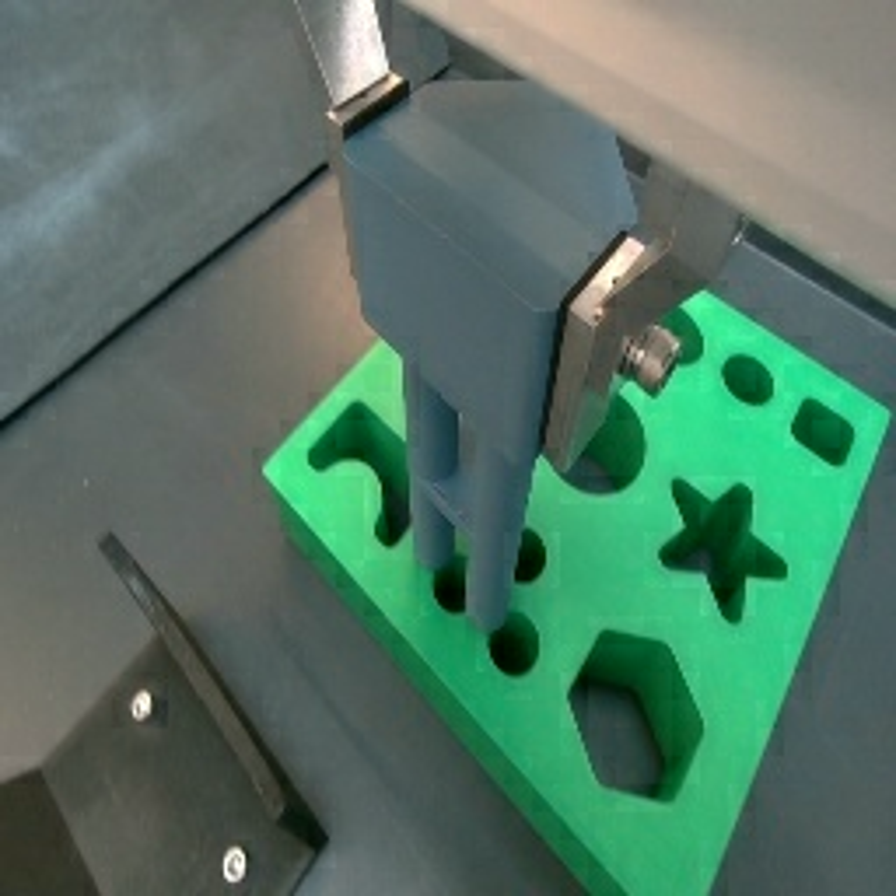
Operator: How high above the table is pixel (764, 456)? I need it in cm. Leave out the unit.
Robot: 4.9
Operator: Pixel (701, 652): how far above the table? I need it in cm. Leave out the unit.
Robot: 4.9
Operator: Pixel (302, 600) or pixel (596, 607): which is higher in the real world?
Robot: pixel (596, 607)
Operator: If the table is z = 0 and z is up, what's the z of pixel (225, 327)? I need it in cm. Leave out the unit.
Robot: 0.0
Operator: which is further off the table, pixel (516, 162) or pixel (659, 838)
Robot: pixel (516, 162)
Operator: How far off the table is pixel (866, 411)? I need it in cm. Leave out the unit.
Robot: 4.9
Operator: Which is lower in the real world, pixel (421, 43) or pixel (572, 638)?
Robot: pixel (421, 43)
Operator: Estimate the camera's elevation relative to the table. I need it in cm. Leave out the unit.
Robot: 27.4
